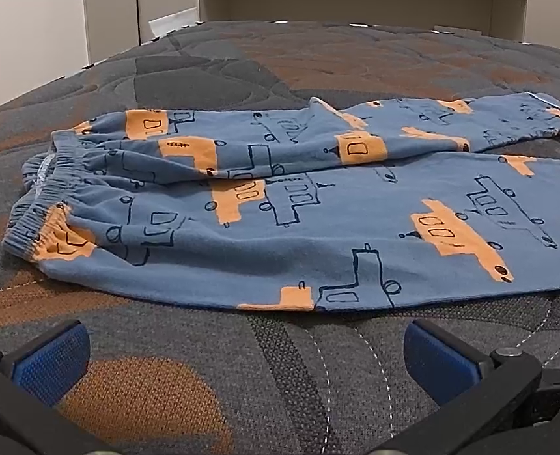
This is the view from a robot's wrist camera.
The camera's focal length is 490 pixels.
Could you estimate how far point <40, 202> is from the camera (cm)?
About 27.8 centimeters.
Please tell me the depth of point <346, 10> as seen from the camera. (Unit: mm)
It's about 2141 millimeters away.
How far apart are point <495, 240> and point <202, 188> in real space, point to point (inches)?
Roughly 8.2 inches in a straight line.
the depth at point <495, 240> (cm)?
Estimated at 28.5 centimeters.
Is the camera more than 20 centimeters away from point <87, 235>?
Yes.
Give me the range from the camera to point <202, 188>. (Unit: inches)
Around 14.0 inches.
